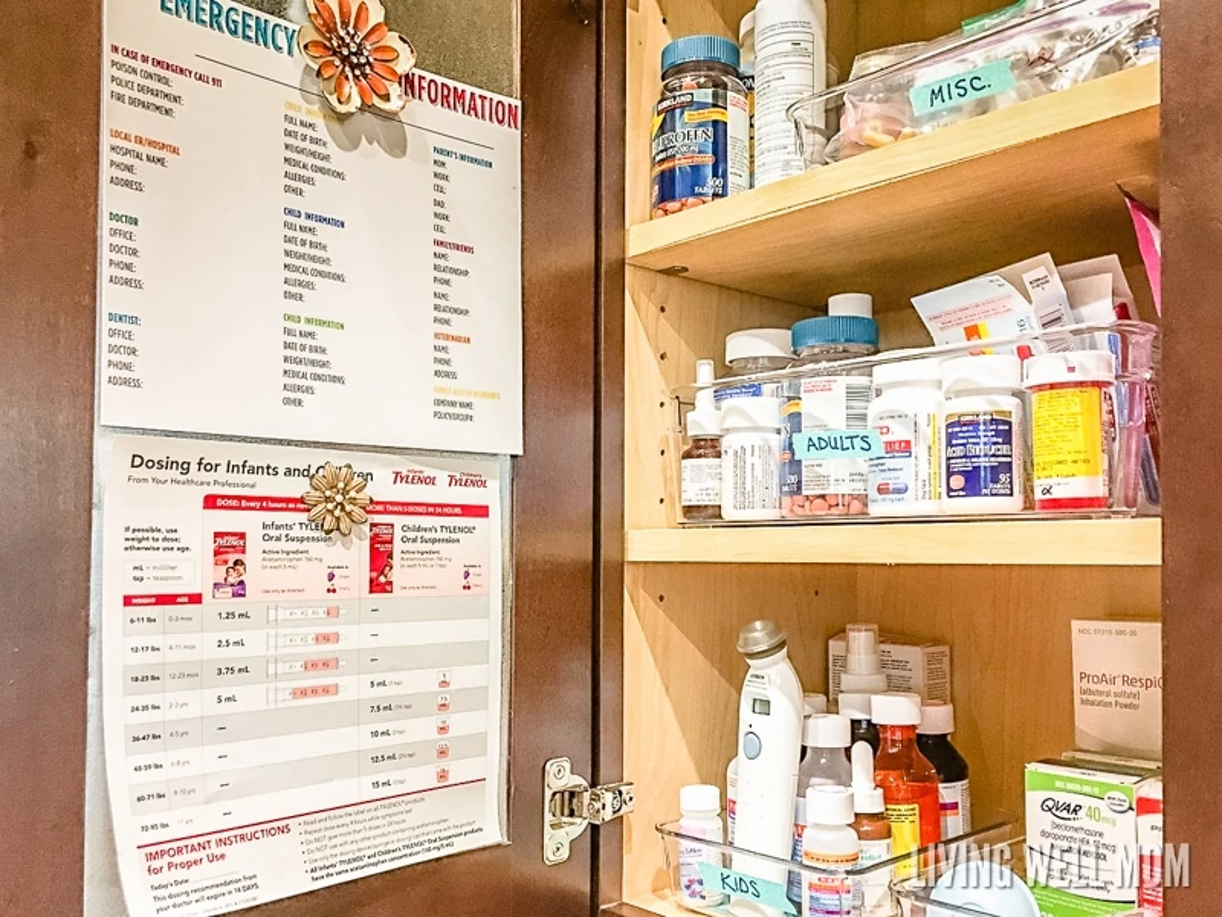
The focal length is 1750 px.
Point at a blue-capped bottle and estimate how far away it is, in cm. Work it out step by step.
Position in the image: (828, 413)
Edge pixels: (816, 515), (843, 294)
Span in pixels = √((843 - 816)² + (515 - 294)²) = 223 px
Physical span ≈ 13.2 cm
Distance from the camera = focal length × physical span / span in pixels = 1750 × 13.2 / 223 = 103.6 cm
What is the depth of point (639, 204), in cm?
113.3
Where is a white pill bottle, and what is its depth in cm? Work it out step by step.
Position in the image: (982, 436)
Edge pixels: (982, 353), (982, 514)
Span in pixels = 514 - 353 = 161 px
Physical span ≈ 8.7 cm
Distance from the camera = focal length × physical span / span in pixels = 1750 × 8.7 / 161 = 94.6 cm
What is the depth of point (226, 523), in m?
0.947
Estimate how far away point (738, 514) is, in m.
1.071
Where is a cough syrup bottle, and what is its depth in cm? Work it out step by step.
Position in the image: (905, 775)
Edge pixels: (892, 693), (911, 873)
Span in pixels = √((911 - 892)² + (873 - 693)²) = 181 px
Physical span ≈ 11.0 cm
Distance from the camera = focal length × physical span / span in pixels = 1750 × 11.0 / 181 = 106.4 cm
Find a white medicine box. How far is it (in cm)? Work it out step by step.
Position in the image: (1118, 688)
Edge pixels: (1114, 621), (1123, 754)
Span in pixels = √((1123 - 1114)² + (754 - 621)²) = 133 px
Physical span ≈ 8.0 cm
Distance from the camera = focal length × physical span / span in pixels = 1750 × 8.0 / 133 = 105.3 cm
